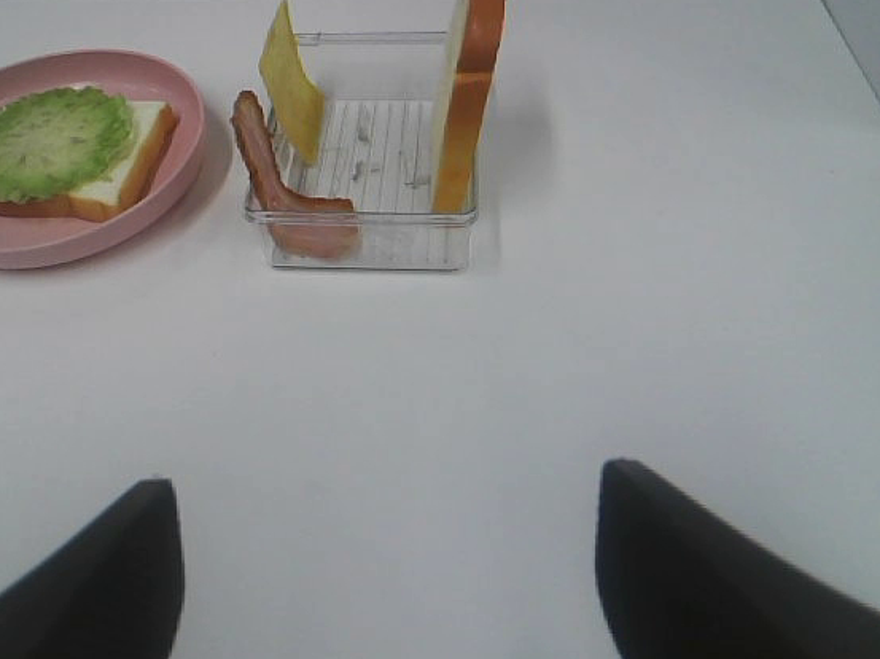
how far away is the bread near <476, 27> from the camera in this shot
A. 41 mm
B. 89 mm
C. 191 mm
D. 410 mm
D
To line the tool tip up with the bread near <476, 27>, do you move up or down in the image?
A. down
B. up
B
How far should you strafe to line up with the bread near <476, 27>?
A. 54 mm right
B. 54 mm left
A
